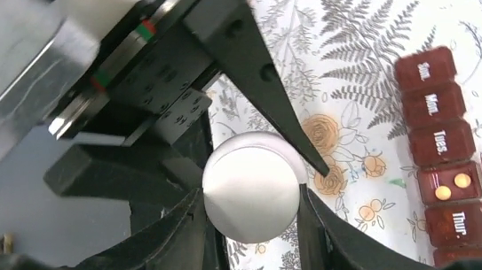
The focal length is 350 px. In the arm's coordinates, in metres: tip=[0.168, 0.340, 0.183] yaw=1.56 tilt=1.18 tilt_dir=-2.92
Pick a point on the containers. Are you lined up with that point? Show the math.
Containers: pixel (440, 156)
Where the gripper would land if lowered vertically: (252, 195)
Gap right in the picture ≈ 0.072 m
Gap up in the picture ≈ 0.039 m
Picture right, in the arm's axes = (cos(yaw), sin(yaw)) = (cos(1.56), sin(1.56)) = (0.011, 1.000)
Picture up, in the arm's axes = (-sin(yaw), cos(yaw)) = (-1.000, 0.011)
Move = gap right × picture right + gap up × picture up = 0.072 × (0.011, 1.000) + 0.039 × (-1.000, 0.011) = (-0.038, 0.072) m
Goal = tip + move = (0.168, 0.340) + (-0.038, 0.072) = (0.130, 0.412) m
Distance to move = √((-0.038)² + 0.072²) = 0.081 m
Lined up (within 0.02 m)? 0.081 ≥ 0.02, so no
